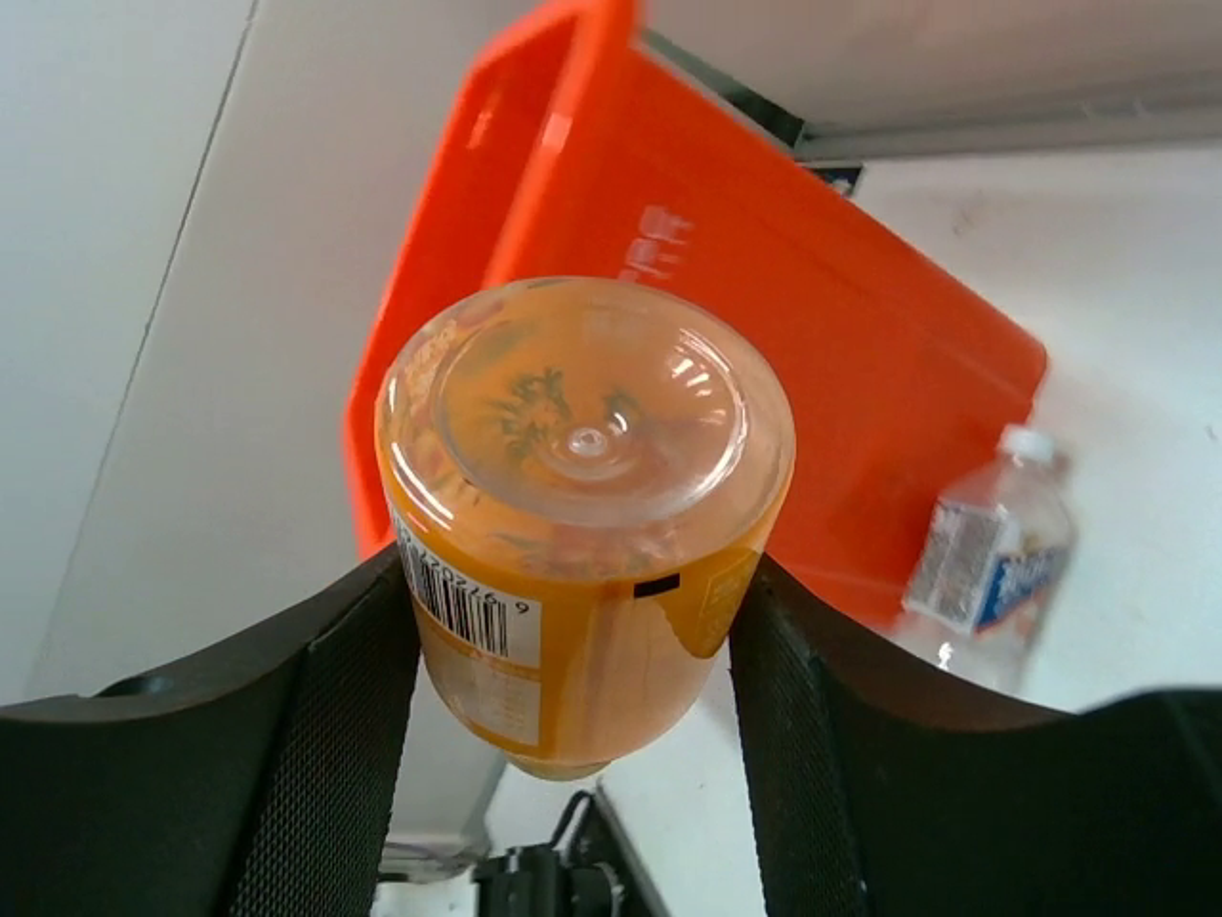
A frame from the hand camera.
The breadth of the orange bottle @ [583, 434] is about 5.7cm.
